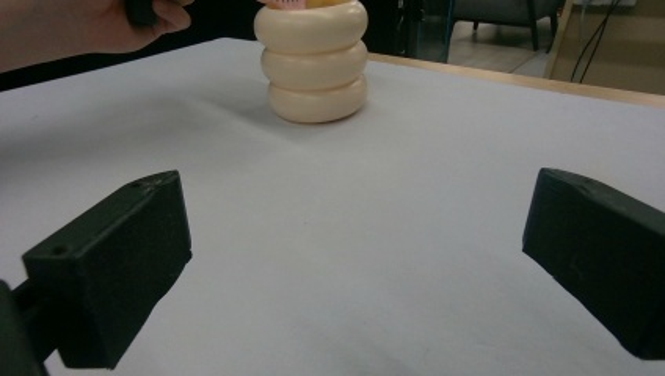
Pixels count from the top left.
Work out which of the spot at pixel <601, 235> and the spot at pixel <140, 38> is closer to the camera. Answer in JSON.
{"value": "spot at pixel <601, 235>"}
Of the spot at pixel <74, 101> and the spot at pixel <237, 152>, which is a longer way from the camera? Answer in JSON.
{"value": "spot at pixel <74, 101>"}
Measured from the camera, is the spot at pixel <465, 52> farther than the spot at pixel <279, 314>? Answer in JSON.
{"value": true}
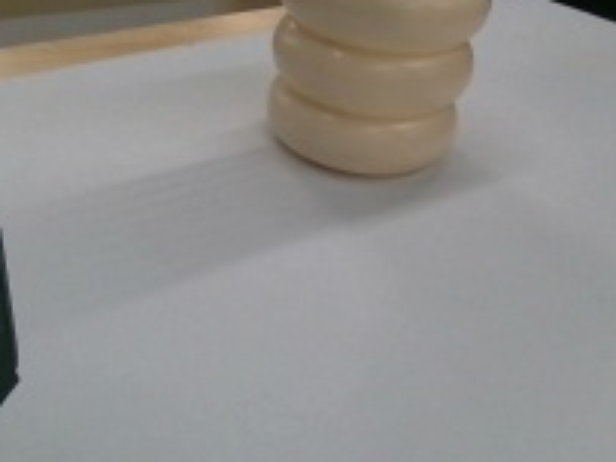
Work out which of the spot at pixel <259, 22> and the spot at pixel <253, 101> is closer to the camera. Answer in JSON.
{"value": "spot at pixel <253, 101>"}
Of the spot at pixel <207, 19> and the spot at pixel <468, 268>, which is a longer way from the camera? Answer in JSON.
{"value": "spot at pixel <207, 19>"}
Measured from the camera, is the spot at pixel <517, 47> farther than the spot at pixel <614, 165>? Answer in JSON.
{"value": true}
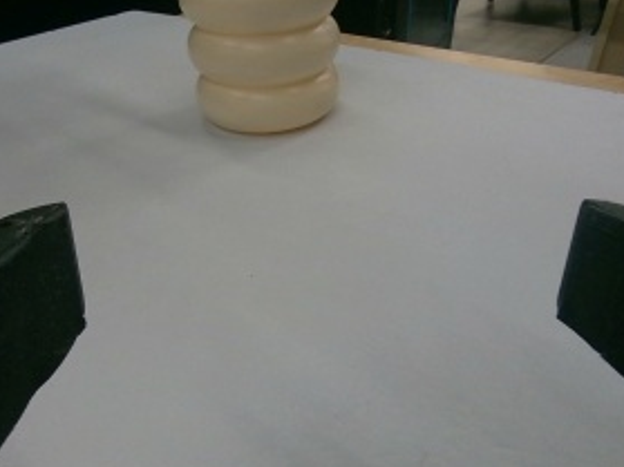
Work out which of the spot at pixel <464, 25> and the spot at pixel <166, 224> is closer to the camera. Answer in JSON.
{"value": "spot at pixel <166, 224>"}
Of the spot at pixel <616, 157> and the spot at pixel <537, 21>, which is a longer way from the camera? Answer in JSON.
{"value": "spot at pixel <537, 21>"}
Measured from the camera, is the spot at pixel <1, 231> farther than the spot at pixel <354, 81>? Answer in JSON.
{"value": false}
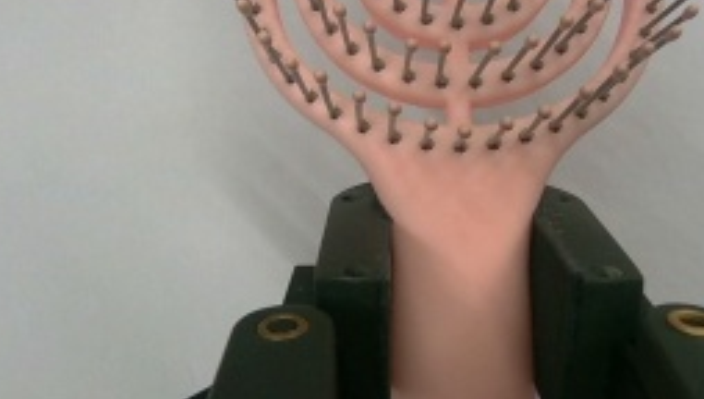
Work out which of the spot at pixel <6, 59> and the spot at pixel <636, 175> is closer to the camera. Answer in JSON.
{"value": "spot at pixel <636, 175>"}
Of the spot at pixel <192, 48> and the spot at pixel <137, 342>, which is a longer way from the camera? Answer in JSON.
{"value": "spot at pixel <192, 48>"}
